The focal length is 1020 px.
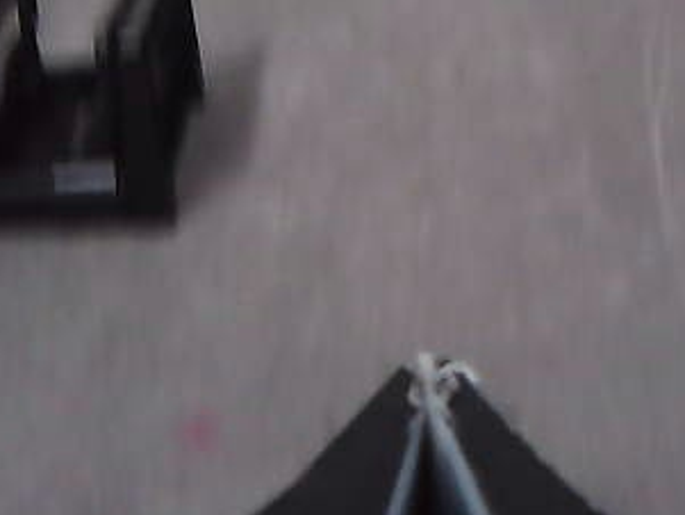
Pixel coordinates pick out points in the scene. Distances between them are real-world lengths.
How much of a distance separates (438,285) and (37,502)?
145 millimetres

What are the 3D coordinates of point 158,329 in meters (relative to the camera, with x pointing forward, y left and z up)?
(0.347, 0.060, -0.023)

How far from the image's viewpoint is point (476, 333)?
336 mm

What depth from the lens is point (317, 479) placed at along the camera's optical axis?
99 mm

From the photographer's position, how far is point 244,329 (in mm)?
345

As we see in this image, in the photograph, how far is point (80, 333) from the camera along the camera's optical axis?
348 millimetres

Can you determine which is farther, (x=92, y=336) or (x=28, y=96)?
(x=28, y=96)

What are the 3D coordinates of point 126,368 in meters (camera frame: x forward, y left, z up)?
(0.332, 0.067, -0.034)

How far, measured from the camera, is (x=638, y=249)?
370mm

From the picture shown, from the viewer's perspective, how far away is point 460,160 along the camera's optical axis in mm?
430

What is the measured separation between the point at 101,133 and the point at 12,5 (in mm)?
84

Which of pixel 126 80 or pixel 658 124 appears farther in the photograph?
pixel 658 124

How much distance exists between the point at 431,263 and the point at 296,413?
87mm

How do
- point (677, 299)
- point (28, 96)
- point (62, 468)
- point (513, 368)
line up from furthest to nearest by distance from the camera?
point (28, 96) → point (677, 299) → point (513, 368) → point (62, 468)

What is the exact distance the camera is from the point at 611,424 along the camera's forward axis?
29.9 cm

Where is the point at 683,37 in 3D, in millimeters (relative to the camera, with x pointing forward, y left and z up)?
(521, -179, 115)

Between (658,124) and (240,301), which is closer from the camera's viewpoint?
(240,301)

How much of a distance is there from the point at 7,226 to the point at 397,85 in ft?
0.625

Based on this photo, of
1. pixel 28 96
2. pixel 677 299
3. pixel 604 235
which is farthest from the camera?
pixel 28 96

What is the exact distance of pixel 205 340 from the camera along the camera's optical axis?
34.1 cm

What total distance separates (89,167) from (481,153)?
6.23 inches

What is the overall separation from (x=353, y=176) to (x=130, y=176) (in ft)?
0.298

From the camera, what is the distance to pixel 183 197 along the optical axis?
0.416 m
